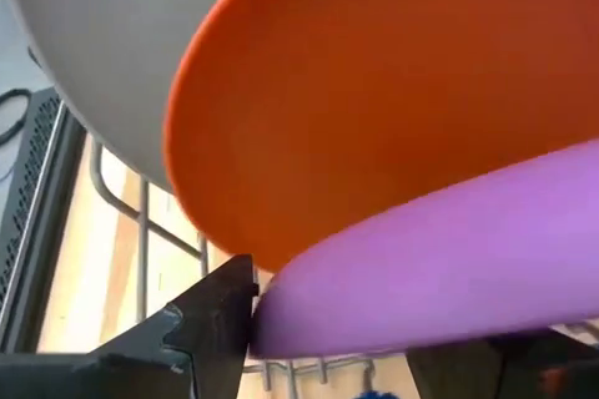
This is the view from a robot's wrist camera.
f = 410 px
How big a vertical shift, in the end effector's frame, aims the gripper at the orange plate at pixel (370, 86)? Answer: up: 4.6 cm
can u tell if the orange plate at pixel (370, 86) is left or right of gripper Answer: right
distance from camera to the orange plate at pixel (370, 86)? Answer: ~12.9 cm
